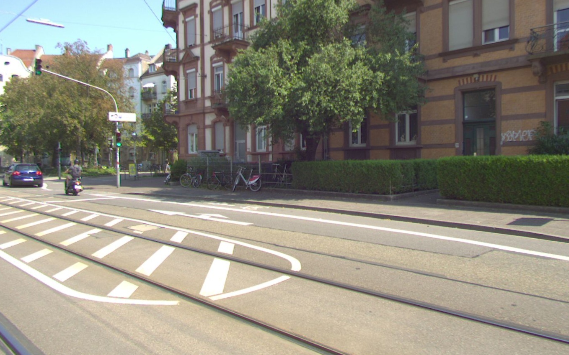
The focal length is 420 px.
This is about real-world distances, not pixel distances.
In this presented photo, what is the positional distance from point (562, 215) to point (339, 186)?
6.71m

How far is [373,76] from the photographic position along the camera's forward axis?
13.2 metres

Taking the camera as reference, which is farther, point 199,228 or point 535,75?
point 535,75

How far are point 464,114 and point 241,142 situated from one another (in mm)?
13776

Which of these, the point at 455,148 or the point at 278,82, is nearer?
the point at 278,82

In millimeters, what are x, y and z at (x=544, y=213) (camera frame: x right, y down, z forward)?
(6061, 810, 9594)

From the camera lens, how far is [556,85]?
46.2 ft

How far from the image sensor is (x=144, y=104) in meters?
71.1

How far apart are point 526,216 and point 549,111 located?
21.3 feet

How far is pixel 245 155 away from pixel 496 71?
48.3ft

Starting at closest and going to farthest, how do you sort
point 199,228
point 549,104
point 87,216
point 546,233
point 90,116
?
point 546,233 < point 199,228 < point 87,216 < point 549,104 < point 90,116

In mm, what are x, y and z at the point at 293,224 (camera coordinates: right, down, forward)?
(220, 1090, 10055)

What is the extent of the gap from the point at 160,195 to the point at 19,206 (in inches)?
215

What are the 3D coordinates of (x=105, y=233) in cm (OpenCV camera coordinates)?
(-414, 125, 987)

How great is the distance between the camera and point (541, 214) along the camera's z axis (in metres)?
9.59

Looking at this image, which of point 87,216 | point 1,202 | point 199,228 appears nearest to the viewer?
point 199,228

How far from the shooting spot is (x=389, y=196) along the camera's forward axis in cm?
1294

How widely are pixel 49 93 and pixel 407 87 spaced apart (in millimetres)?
38689

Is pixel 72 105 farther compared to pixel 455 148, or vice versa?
pixel 72 105

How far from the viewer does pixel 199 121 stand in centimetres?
2854

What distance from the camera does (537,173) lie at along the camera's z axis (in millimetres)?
9630

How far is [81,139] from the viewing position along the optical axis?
40.7 m

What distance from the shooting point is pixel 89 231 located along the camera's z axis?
33.0ft
